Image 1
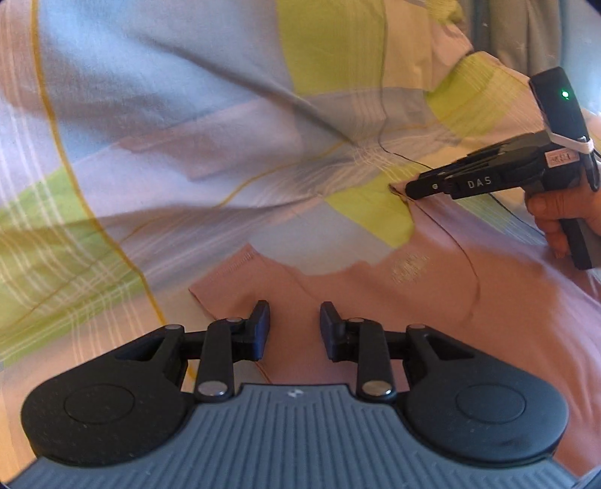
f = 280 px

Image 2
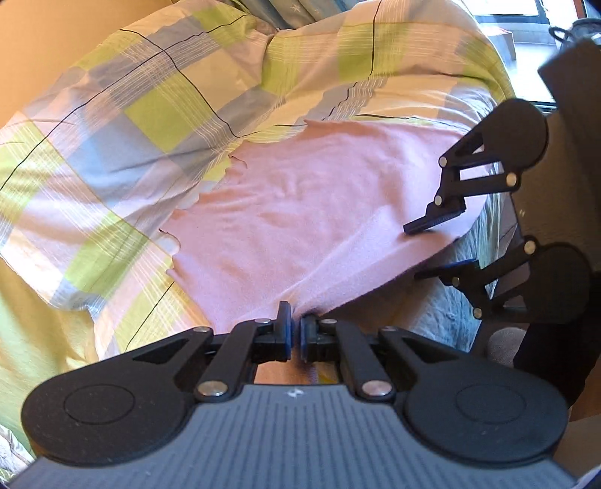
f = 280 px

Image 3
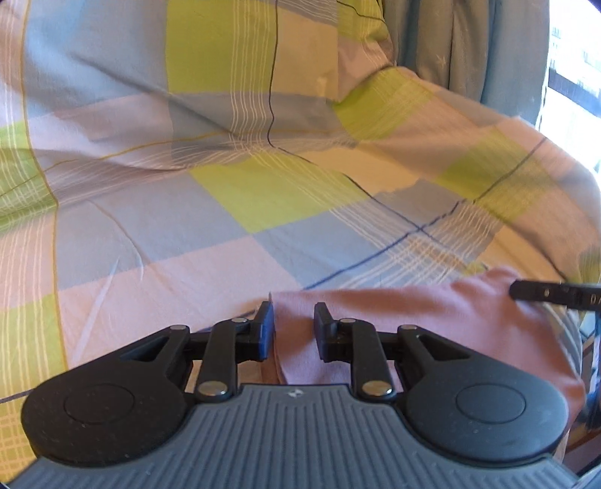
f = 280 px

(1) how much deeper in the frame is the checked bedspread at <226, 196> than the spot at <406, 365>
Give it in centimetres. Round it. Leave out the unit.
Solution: 21
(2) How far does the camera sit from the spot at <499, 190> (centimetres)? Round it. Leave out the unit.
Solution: 36
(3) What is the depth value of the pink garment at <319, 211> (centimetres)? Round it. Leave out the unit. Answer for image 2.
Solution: 31
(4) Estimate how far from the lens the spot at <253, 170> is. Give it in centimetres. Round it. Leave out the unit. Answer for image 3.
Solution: 34
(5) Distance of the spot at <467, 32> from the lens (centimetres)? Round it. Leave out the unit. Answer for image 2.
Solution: 32
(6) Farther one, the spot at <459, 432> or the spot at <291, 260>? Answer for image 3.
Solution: spot at <291, 260>
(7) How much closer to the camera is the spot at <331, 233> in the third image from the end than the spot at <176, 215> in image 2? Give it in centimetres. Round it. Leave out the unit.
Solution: 29
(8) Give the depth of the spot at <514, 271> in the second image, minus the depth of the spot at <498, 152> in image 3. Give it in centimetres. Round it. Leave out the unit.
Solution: -22
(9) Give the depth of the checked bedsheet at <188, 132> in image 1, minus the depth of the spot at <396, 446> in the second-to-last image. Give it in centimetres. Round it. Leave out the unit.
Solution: 11
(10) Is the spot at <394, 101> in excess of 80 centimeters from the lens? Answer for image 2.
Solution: No
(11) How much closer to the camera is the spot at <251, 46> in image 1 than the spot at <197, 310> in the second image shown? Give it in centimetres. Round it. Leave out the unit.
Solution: 15
